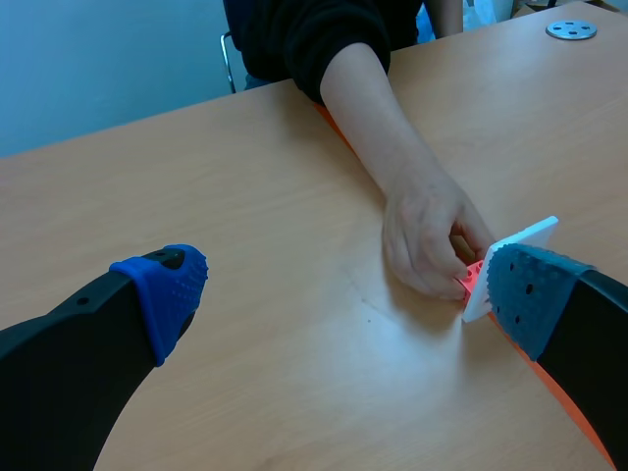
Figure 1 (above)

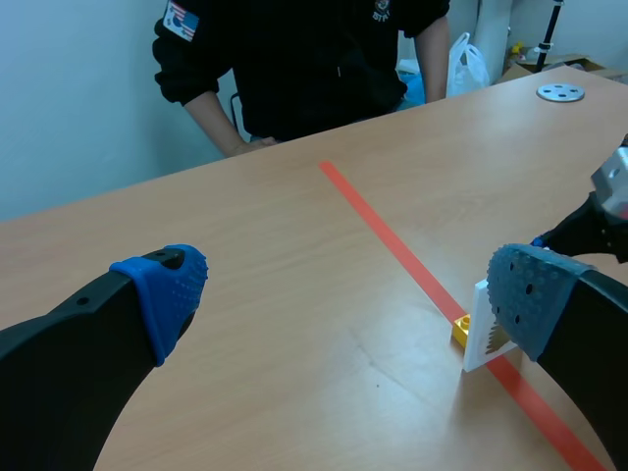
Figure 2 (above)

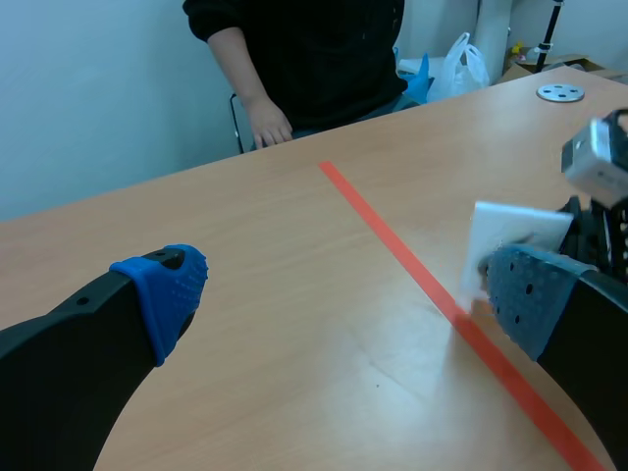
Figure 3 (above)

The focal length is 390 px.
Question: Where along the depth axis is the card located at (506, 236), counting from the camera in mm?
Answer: 281

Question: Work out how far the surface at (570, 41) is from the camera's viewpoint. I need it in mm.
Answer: 2100

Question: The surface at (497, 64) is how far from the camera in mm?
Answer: 2221

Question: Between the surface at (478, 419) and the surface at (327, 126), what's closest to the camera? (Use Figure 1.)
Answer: surface at (478, 419)

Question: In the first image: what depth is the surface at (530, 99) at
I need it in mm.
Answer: 521

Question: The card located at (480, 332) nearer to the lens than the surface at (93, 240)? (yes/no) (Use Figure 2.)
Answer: Yes

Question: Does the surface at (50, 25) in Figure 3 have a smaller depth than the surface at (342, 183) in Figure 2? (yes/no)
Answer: No

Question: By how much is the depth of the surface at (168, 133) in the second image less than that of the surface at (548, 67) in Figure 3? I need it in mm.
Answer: 961

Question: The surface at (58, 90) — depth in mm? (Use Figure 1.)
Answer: 786

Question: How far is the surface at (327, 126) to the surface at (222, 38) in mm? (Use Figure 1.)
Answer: 581

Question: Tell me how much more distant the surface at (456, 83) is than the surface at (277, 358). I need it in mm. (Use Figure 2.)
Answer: 1571

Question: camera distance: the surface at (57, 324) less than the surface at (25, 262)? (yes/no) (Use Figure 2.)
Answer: Yes

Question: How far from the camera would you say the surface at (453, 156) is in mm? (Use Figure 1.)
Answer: 452

